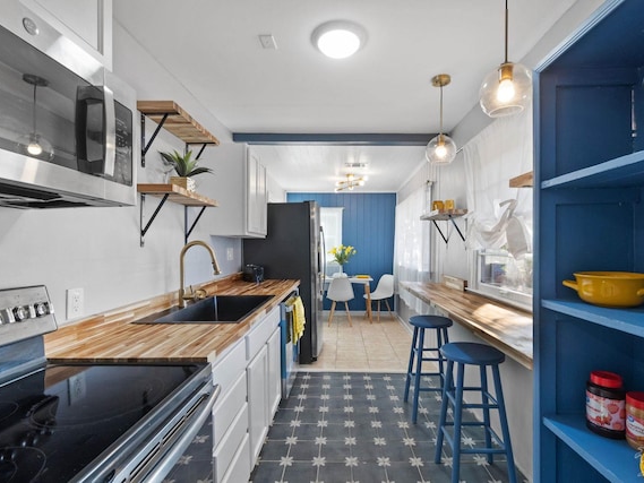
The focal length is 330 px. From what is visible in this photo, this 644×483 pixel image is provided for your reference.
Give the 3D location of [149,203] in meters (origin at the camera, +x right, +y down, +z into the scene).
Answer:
(-1.01, -0.23, 2.00)

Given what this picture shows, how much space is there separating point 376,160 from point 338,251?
7.57 feet

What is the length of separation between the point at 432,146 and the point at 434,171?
65.8 inches

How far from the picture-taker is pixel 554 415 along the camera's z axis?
991 mm

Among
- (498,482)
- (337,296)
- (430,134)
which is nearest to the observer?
(498,482)

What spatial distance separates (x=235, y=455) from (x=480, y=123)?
105 inches

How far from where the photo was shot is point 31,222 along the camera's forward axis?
4.03ft

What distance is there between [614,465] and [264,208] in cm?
306

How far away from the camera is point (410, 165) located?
4.52 meters

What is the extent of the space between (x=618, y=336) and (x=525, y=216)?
0.98 m

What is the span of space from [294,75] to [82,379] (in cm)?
204

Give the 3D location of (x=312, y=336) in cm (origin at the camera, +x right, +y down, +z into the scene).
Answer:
(-9, 103, 360)

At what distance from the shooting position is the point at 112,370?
108 centimetres

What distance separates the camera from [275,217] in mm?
3653

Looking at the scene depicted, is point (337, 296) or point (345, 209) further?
point (345, 209)

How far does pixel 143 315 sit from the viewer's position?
1811 millimetres

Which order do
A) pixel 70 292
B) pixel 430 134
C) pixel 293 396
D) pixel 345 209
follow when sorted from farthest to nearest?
pixel 345 209 → pixel 430 134 → pixel 293 396 → pixel 70 292

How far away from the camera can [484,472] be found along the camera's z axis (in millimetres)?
1826

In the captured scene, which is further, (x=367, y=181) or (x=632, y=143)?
(x=367, y=181)

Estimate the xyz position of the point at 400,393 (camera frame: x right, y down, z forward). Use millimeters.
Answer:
(679, 1309, 2838)

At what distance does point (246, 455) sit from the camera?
1640 mm

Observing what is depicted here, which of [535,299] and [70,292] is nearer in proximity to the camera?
[535,299]

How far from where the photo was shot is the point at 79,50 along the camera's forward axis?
86cm
